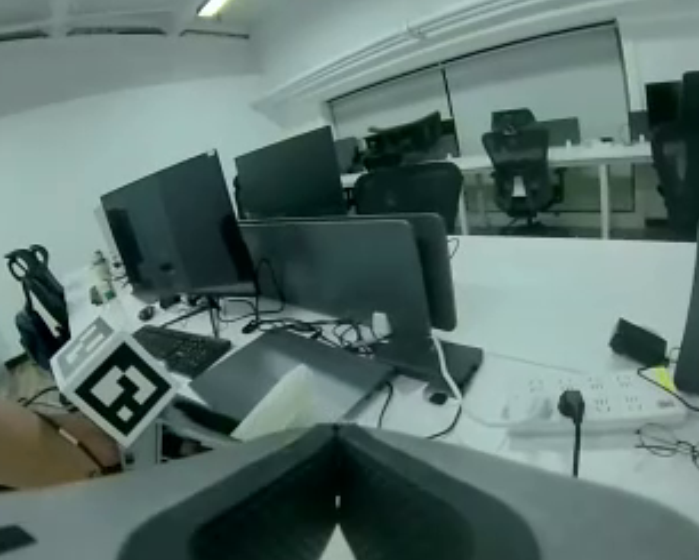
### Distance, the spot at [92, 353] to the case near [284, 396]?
around 0.19 m

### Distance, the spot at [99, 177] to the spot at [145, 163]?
around 0.59 m

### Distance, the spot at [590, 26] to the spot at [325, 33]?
around 3.00 m

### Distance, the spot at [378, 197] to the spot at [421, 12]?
around 2.65 m

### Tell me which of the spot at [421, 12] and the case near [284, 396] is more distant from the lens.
the spot at [421, 12]

